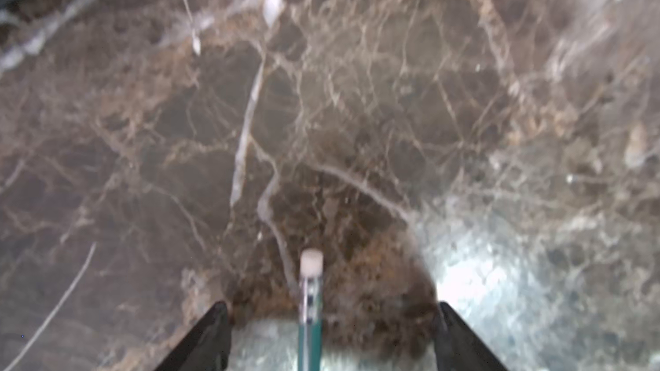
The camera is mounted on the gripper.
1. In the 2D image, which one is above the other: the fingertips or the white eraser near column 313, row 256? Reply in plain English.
In the 2D image, the white eraser near column 313, row 256 is above the fingertips.
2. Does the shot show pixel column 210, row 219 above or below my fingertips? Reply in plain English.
In the shot, pixel column 210, row 219 is above the fingertips.
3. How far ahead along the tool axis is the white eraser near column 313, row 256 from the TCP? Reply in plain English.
Projected onto the approach axis, the distance from the fingertips to the white eraser near column 313, row 256 comes to 8 millimeters.
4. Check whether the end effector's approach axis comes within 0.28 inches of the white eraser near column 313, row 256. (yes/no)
no
